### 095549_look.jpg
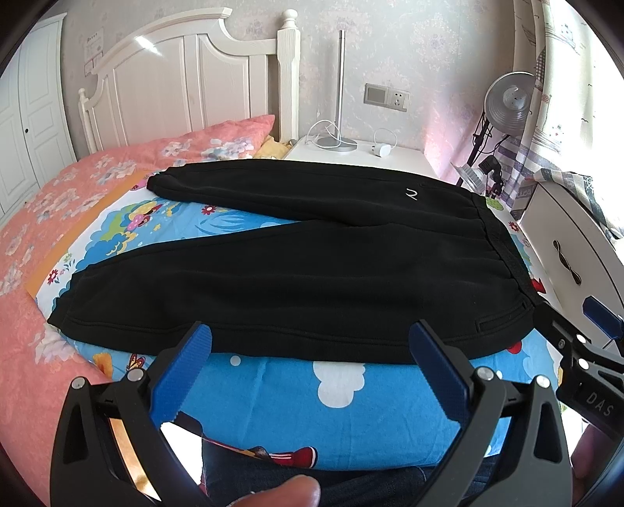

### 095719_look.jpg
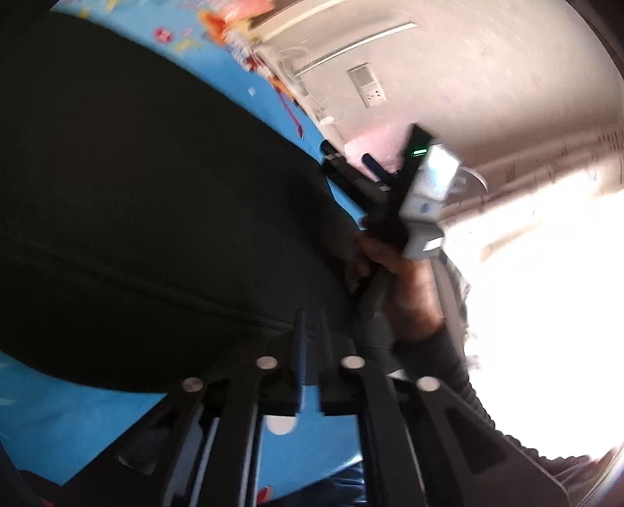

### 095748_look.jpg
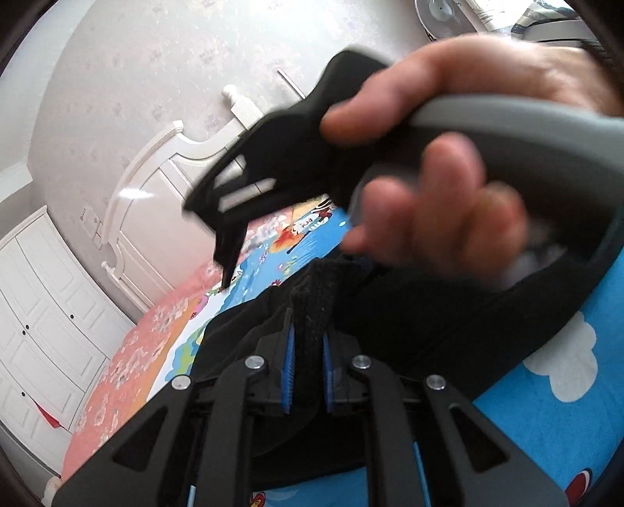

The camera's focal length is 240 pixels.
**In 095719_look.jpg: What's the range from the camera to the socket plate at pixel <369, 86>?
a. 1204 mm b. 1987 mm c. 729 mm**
c

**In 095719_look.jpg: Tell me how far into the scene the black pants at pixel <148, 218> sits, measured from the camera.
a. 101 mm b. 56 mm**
a

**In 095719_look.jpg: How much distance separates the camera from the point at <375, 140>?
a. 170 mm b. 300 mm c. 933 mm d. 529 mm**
c

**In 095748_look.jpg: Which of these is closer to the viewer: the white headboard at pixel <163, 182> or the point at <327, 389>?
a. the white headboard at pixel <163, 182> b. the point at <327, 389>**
b

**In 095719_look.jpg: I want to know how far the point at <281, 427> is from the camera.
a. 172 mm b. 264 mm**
a

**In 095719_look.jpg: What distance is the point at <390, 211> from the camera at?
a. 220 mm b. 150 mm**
a

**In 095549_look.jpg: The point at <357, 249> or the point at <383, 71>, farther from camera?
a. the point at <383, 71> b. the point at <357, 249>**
a

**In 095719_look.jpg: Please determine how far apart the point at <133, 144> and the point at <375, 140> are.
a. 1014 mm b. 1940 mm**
a

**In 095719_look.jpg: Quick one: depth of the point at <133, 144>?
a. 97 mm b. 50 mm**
a

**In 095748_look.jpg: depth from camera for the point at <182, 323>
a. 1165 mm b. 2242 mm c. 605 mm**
c

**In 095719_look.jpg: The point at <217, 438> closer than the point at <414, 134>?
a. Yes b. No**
a

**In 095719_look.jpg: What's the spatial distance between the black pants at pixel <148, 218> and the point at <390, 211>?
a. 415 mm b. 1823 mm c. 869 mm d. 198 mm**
d

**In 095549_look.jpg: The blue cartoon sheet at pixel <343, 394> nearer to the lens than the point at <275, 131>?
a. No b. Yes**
b

